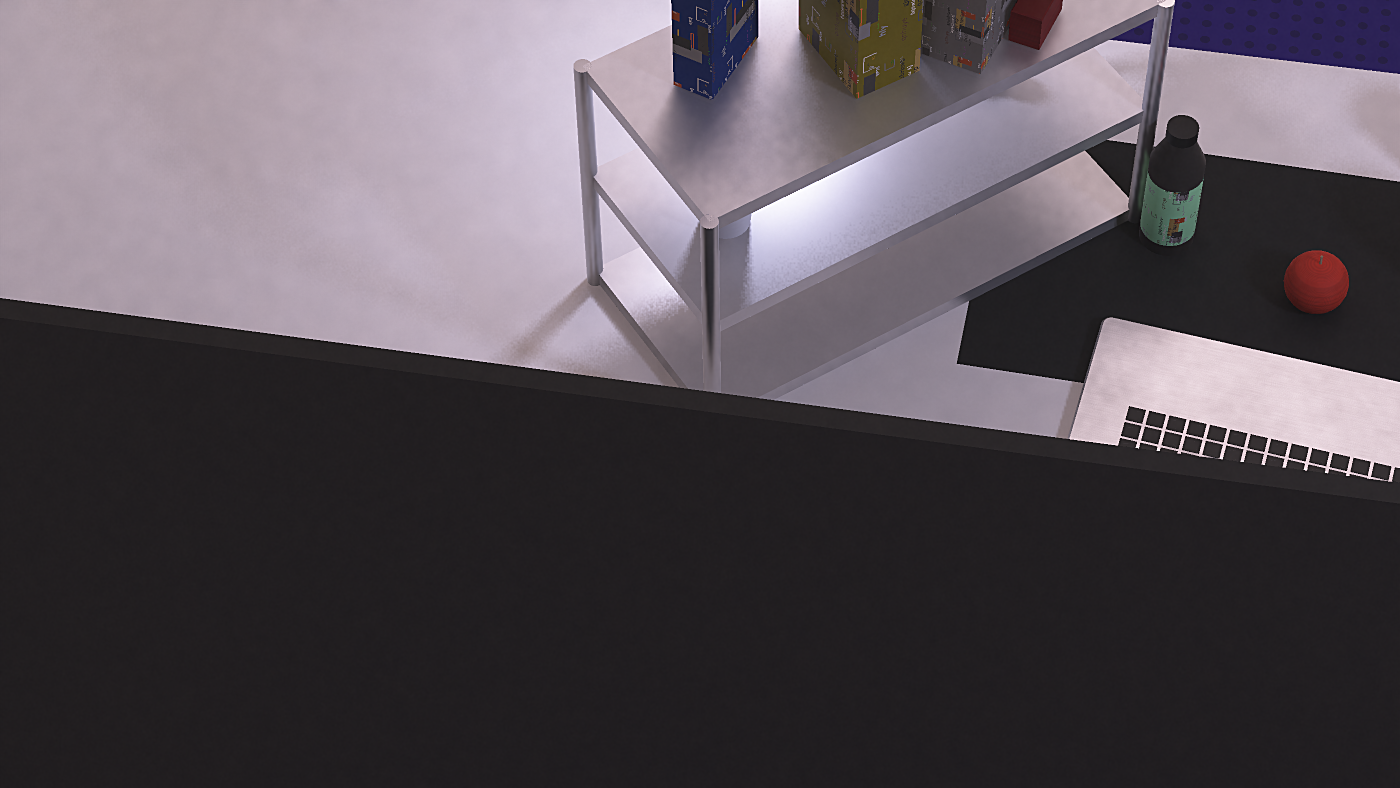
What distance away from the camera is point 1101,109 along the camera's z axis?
3.059 metres

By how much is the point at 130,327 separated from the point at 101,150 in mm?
628

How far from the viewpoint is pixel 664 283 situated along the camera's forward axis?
10.247ft

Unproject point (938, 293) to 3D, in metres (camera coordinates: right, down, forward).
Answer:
(0.226, -0.095, 3.112)

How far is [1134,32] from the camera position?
14.930 feet

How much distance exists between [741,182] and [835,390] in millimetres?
314

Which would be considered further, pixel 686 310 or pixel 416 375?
pixel 686 310

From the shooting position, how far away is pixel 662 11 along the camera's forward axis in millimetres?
3361

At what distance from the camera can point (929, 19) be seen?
287.2cm

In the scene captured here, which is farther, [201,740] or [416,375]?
[201,740]

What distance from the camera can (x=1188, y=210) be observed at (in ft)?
10.195

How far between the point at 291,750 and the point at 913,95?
890 millimetres

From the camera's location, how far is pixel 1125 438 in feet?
9.879

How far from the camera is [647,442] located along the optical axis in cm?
266.0

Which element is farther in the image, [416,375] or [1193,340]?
[1193,340]

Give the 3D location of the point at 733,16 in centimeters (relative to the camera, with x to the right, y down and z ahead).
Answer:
(2.9, -32.8, 284.6)

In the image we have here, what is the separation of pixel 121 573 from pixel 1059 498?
0.884 meters
